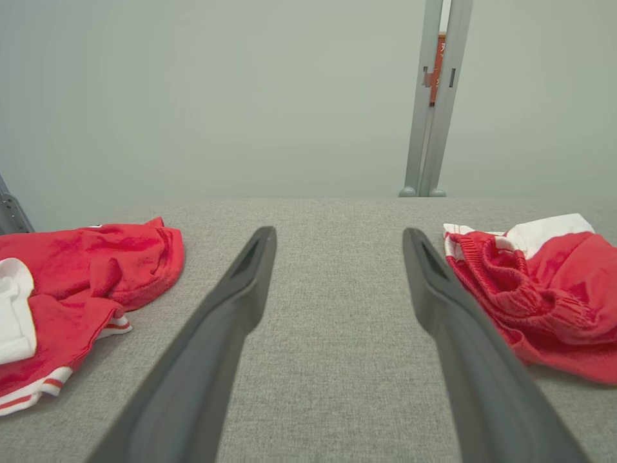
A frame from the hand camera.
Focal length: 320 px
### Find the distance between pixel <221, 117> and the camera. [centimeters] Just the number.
65.9

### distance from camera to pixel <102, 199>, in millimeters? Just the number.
783

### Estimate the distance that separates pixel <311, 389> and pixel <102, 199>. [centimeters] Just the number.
78.7

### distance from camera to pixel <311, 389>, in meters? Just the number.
0.202

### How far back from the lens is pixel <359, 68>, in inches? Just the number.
23.3

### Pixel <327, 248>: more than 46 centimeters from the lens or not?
no

